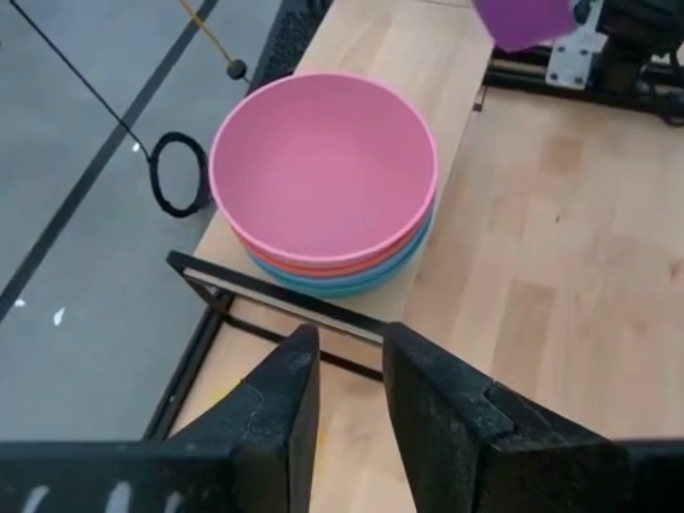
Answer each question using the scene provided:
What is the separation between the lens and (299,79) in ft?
1.096

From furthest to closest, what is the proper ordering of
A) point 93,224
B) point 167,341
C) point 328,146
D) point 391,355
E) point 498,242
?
point 93,224, point 167,341, point 498,242, point 328,146, point 391,355

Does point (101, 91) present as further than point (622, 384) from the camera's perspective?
Yes

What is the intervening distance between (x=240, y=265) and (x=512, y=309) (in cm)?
31.2

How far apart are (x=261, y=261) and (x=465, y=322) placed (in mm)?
295

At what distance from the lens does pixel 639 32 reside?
1.798 ft

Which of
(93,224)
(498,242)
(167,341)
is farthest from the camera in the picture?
(93,224)

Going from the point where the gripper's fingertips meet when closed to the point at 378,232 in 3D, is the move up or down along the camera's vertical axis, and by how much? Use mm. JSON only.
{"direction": "up", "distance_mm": 37}

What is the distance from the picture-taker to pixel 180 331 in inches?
56.45

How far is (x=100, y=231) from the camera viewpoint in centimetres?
161.7

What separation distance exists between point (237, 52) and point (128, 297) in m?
1.161

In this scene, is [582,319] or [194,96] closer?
[582,319]

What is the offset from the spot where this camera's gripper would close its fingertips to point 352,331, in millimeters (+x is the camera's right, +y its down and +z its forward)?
(4, 38, 249)

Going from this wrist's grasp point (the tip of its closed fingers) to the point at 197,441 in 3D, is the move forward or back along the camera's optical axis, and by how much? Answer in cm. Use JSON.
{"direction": "back", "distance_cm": 5.7}

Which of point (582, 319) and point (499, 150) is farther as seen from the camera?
point (499, 150)

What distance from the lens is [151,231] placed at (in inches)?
62.99

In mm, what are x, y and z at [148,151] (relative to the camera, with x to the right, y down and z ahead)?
(-759, -411, 1768)

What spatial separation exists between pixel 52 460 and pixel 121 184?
188.2 cm

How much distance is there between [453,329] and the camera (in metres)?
0.522

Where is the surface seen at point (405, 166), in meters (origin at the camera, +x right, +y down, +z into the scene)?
(0.045, -0.065, 0.335)

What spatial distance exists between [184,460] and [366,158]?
1.109 ft

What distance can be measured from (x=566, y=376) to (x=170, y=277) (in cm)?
131.2

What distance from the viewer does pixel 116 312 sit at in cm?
147.5

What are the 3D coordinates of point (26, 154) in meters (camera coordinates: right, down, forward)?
(-1.295, -0.418, 1.808)

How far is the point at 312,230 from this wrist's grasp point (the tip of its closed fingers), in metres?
0.245

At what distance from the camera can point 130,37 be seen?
2.082 m

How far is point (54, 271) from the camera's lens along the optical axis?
1559 millimetres
